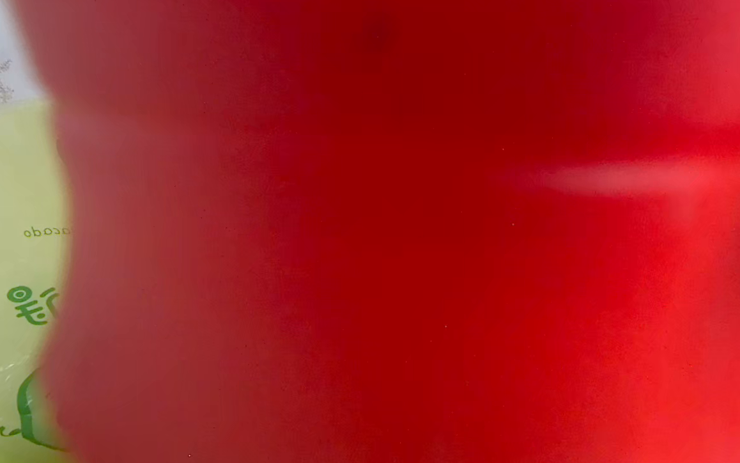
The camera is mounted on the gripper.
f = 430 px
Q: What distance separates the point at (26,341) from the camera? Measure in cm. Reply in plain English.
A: Around 32.0 cm.
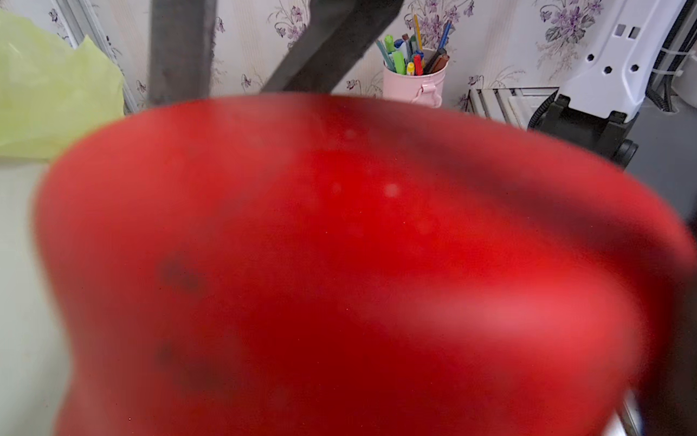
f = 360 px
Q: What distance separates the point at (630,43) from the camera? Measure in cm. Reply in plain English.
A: Around 33.8 cm.
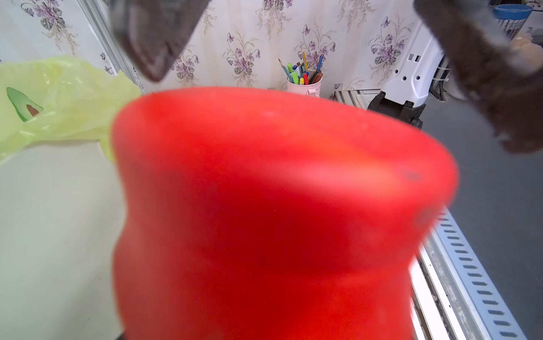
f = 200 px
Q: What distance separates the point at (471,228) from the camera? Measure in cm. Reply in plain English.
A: Around 37.4 cm.
